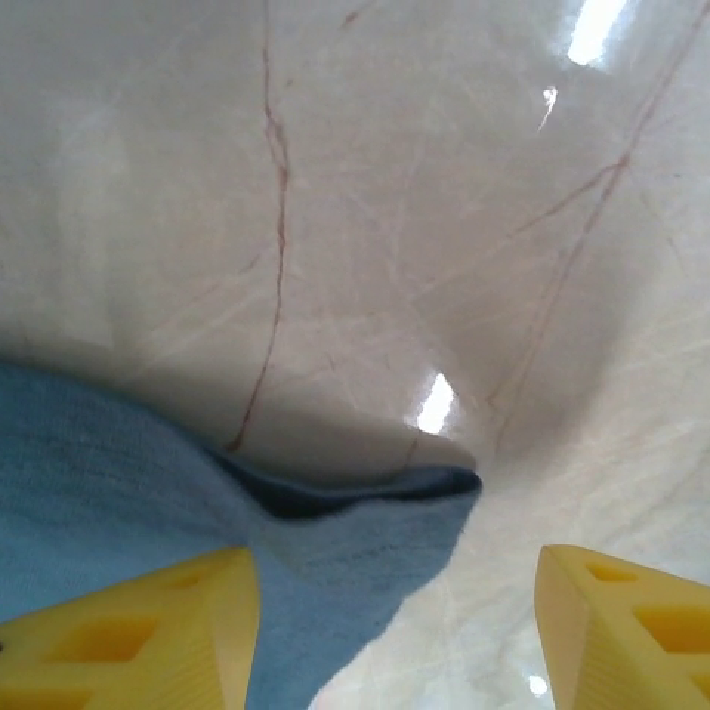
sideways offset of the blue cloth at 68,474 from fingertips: left by 5cm
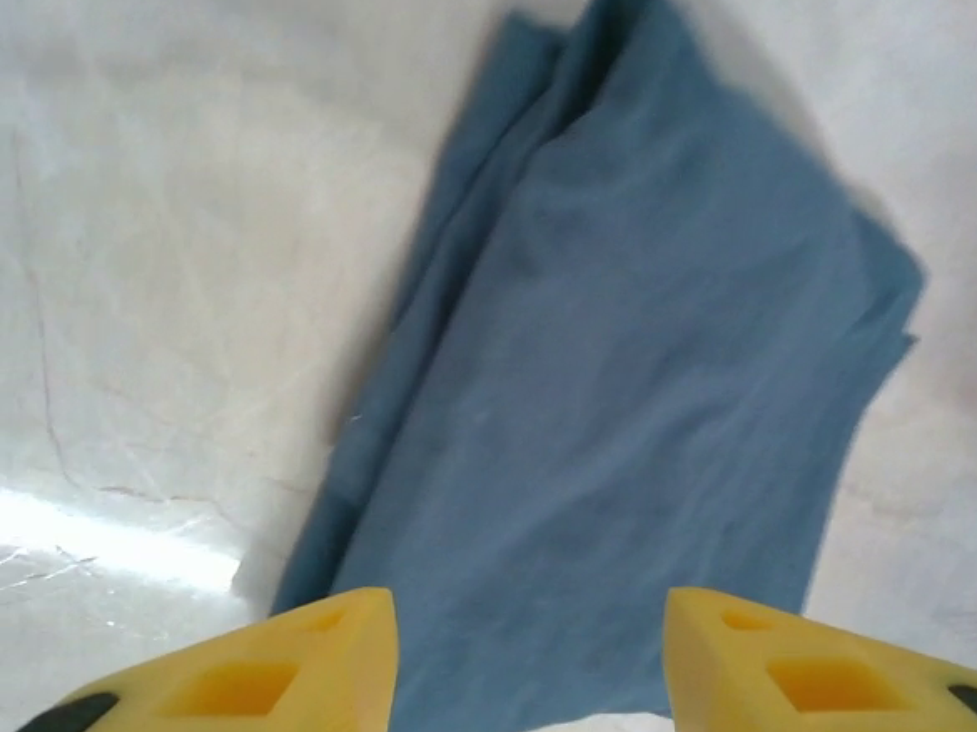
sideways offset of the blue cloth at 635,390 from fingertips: right by 3cm
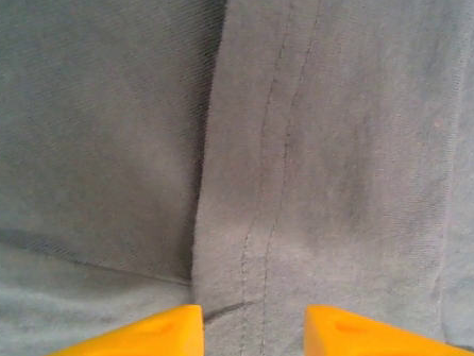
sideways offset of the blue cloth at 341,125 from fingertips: right by 2cm
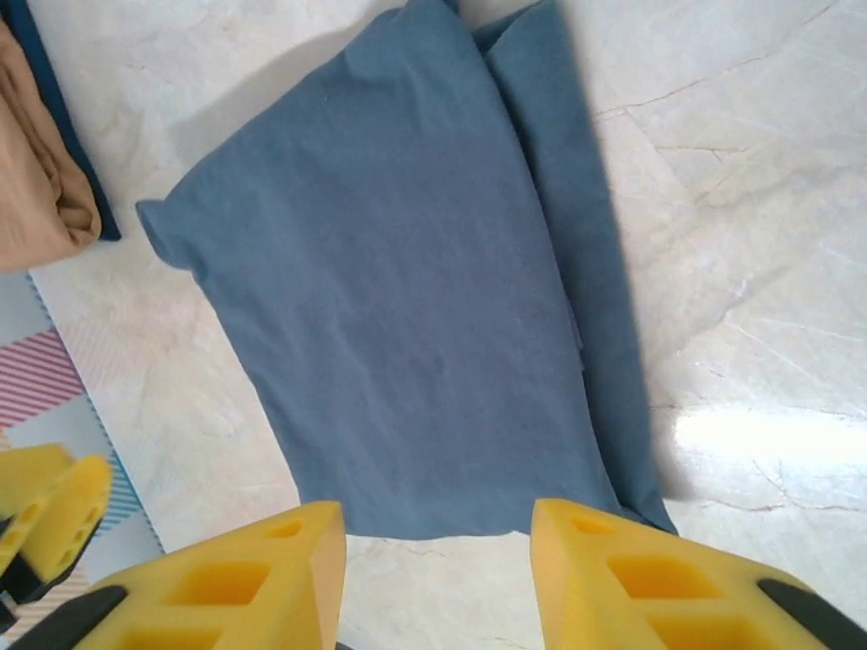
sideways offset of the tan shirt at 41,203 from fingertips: left by 27cm
